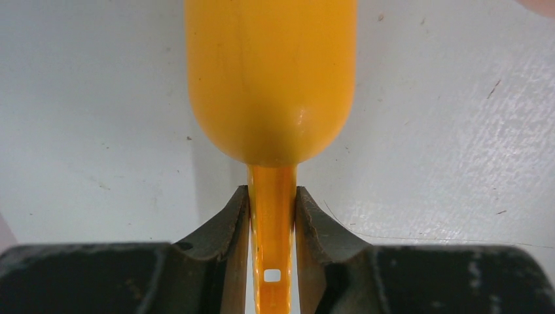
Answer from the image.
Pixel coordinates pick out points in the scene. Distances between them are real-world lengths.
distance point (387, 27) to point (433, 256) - 12 centimeters
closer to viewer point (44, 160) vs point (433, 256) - point (433, 256)
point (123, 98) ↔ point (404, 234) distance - 20 centimeters
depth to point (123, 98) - 15 centimeters
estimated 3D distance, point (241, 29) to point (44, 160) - 17 centimeters
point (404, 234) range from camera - 20 centimeters
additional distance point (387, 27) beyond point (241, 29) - 4 centimeters
